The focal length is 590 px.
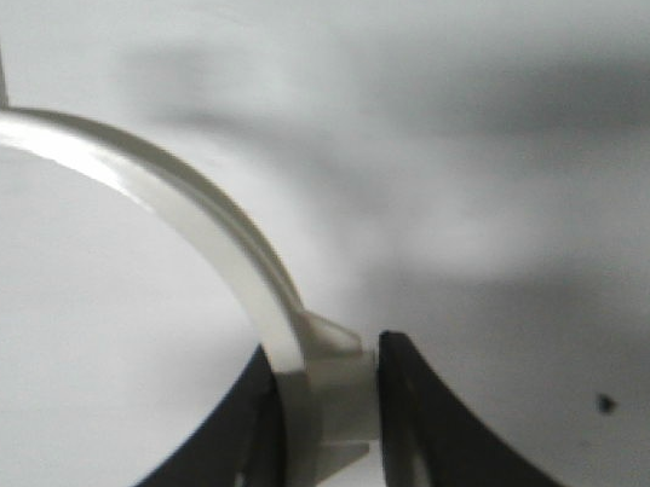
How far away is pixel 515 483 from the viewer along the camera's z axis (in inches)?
2.63

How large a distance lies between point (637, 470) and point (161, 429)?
13.3cm

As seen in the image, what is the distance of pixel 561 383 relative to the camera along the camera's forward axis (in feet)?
0.531

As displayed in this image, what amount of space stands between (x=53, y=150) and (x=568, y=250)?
12.4 cm

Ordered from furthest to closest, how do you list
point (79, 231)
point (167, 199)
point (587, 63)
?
1. point (79, 231)
2. point (587, 63)
3. point (167, 199)

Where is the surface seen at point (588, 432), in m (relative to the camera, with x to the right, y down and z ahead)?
(0.071, 0.051, 0.163)

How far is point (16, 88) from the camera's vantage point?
166mm

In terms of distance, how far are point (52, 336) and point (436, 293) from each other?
11.2 centimetres

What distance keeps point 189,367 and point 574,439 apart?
108mm

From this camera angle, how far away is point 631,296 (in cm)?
15.6

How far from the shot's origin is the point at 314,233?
0.536 feet

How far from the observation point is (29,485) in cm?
18.6

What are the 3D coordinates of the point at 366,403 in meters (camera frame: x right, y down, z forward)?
(0.006, 0.023, 0.088)

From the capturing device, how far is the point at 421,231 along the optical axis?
159 mm

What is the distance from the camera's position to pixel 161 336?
0.570 feet

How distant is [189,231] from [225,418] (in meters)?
0.031

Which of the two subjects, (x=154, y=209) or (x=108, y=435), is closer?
(x=154, y=209)

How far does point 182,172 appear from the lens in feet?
0.345

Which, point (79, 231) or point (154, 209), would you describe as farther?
point (79, 231)

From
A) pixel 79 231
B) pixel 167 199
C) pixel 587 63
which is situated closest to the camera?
pixel 167 199

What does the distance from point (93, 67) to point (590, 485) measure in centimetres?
17.7

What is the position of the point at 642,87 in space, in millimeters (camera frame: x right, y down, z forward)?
(79, -39, 149)
